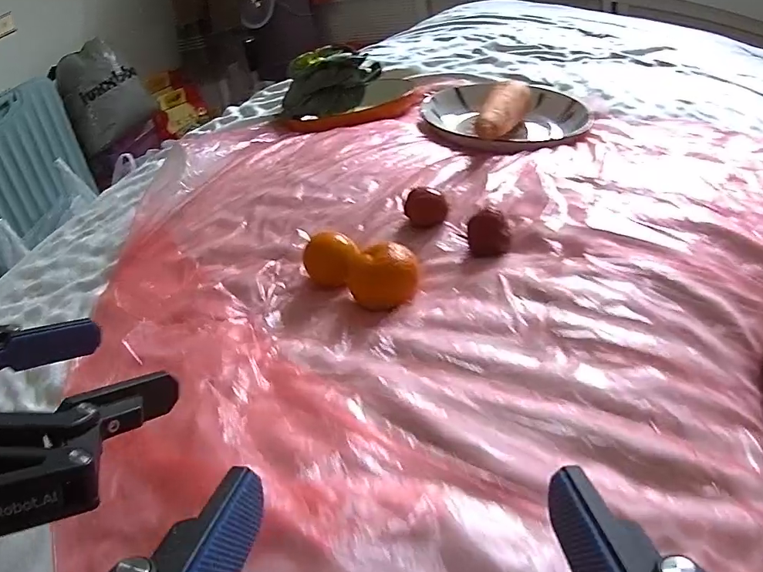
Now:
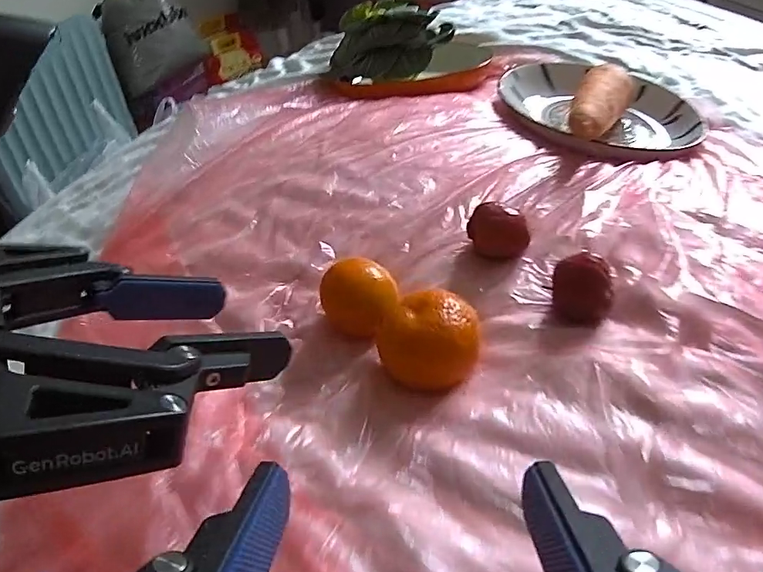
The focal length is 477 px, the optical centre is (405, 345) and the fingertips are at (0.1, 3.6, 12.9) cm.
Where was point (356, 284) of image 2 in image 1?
[329, 245]
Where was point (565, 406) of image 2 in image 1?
[481, 302]
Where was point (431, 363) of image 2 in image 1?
[386, 286]
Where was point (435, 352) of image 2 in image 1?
[389, 278]
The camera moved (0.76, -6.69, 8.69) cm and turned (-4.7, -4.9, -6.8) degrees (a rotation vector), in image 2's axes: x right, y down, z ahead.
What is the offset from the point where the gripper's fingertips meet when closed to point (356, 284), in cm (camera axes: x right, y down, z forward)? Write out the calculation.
Same point in image 1: (329, 245)
Lens distortion: small
Corrected for the turn = (329, 245) rotated by (4.7, 4.9, 6.8) degrees = (384, 198)
Parallax in y = 198 − 284 = -86 px
Pixels from centre = 198 − 345 = -147 px
Depth = (focal length × move down − pixels from centre × move ahead) ÷ parallax = (477 × (-6.69) − (-147) × 8.69) ÷ (-86) = (-3191.13 − (-1277.43)) ÷ (-86) = -1913.7 ÷ (-86) = 22.3 cm
Right of the camera = (x − centre x) × depth ÷ focal length = (356 − 405) × 22.3 ÷ 477 = -2.3 cm
Down from the camera = (y − centre y) × depth ÷ focal length = (284 − 345) × 22.3 ÷ 477 = -2.9 cm
From the fingertips = (right, down, depth) − fingertips = (-2.3, -2.9, 22.3) − (0.1, 3.6, 12.9) = (-2.4, -6.5, 9.4) cm
Between the fingers? no
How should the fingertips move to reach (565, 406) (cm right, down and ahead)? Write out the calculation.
Same point in image 1: (481, 302)
Lens distortion: small
Corrected for the turn = (481, 302) rotated by (4.7, 4.9, 6.8) degrees = (532, 273)
Parallax in y = 273 − 406 = -133 px
Pixels from centre = 273 − 345 = -72 px
Depth = (focal length × move down − pixels from centre × move ahead) ÷ parallax = (477 × (-6.69) − (-72) × 8.69) ÷ (-133) = (-3191.13 − (-625.68)) ÷ (-133) = -2565.45 ÷ (-133) = 19.3 cm
Right of the camera ≈ 6.7 cm
Down from the camera ≈ 2.6 cm
From the fingertips = (right, down, depth) − fingertips = (6.7, 2.6, 19.3) − (0.1, 3.6, 12.9) = (6.6, -1.0, 6.4) cm
Between the fingers? no
